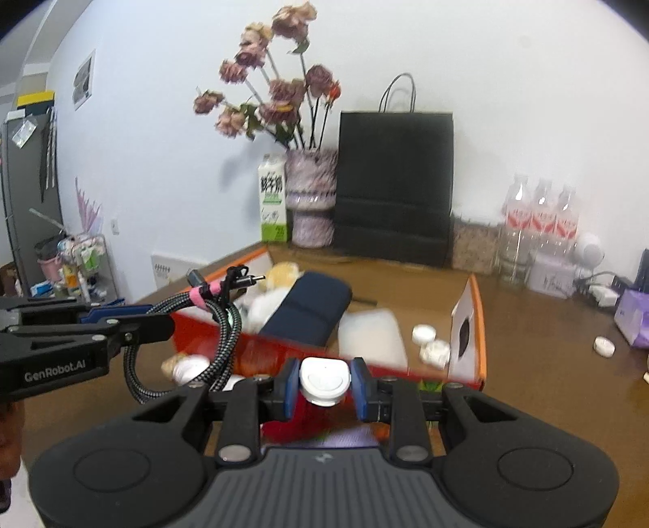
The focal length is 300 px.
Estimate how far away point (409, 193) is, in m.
0.586
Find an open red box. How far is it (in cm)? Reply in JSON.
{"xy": [478, 324], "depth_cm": 27.1}
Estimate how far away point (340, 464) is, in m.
0.053
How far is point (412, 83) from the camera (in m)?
0.565
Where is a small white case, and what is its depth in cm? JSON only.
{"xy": [324, 379], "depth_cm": 11.4}
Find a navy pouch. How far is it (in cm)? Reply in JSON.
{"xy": [308, 310], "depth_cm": 34.0}
